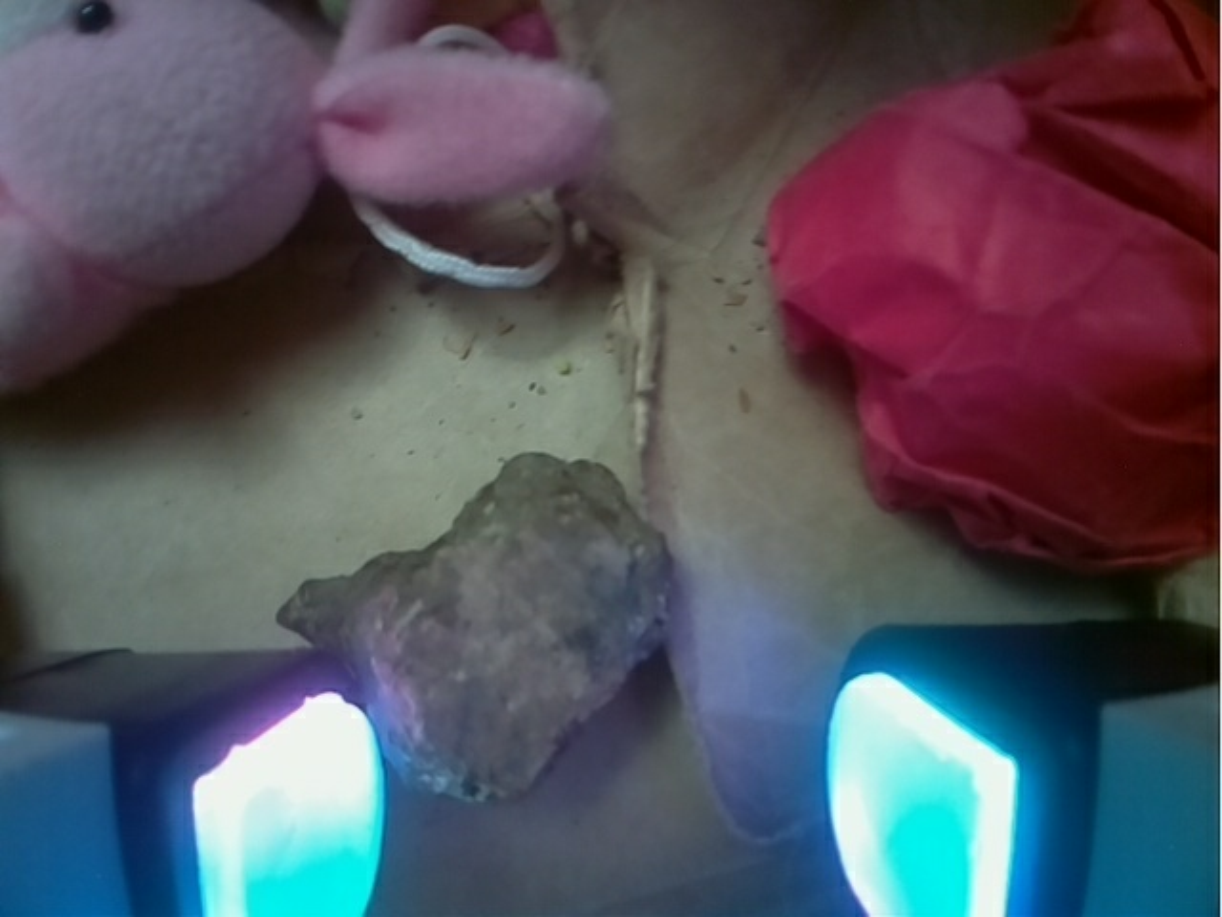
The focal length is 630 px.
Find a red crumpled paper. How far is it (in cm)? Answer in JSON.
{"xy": [1011, 289], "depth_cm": 4.7}
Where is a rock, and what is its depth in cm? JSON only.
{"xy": [493, 640], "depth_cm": 6.1}
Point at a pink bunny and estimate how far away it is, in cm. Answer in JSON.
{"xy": [132, 172], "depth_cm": 5.5}
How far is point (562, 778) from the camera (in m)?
0.074
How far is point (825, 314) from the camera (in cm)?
6.1
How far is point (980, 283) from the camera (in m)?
0.048
